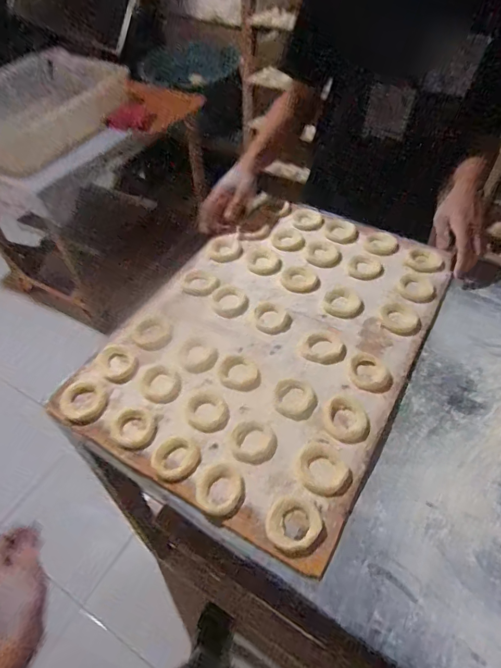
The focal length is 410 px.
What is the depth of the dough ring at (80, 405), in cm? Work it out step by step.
Endpoints: (58, 402), (107, 402)
Real span ≈ 6.9 cm
Span in pixels = 107 - 58 = 49 px
Distance = focal length × real span / span in pixels = 410 × 6.9 / 49 = 57.7 cm
